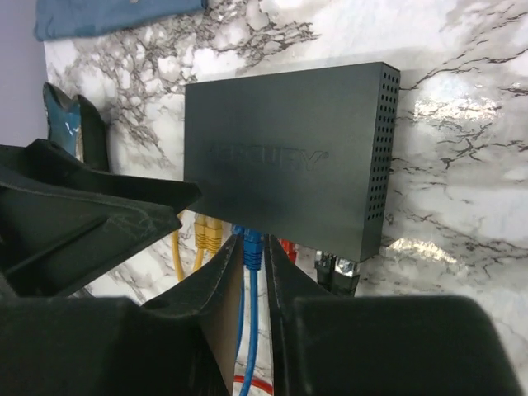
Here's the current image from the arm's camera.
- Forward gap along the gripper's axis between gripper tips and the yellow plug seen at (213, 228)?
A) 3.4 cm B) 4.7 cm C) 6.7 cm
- C
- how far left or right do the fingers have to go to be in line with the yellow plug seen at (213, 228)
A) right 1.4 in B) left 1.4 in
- B
